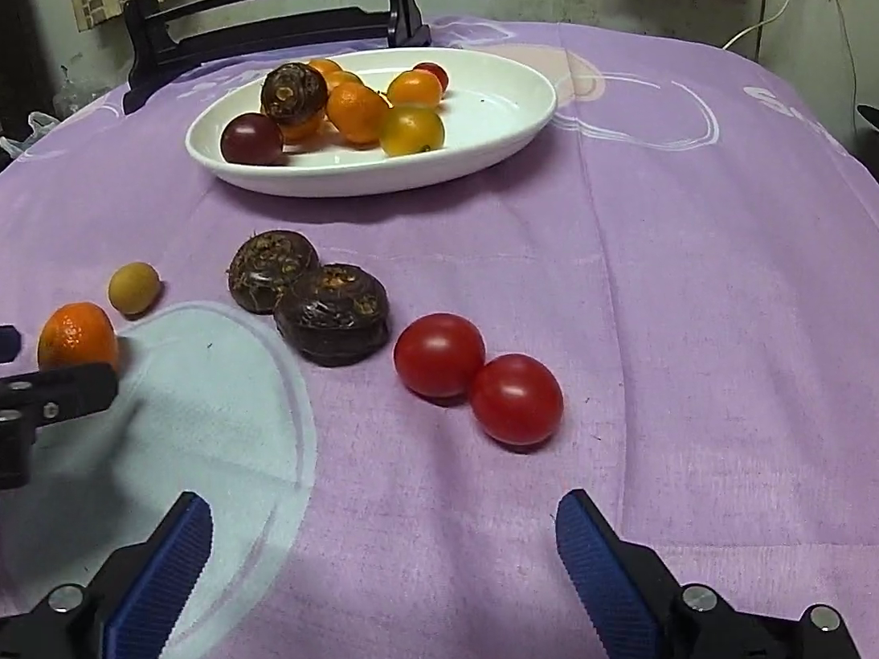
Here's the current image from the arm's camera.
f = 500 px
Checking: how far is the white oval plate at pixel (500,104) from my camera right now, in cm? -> About 32.9 cm.
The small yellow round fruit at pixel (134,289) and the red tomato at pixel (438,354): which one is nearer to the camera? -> It's the red tomato.
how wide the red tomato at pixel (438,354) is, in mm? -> Somewhere near 28 mm.
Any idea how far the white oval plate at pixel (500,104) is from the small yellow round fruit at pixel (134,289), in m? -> That's roughly 0.286 m.
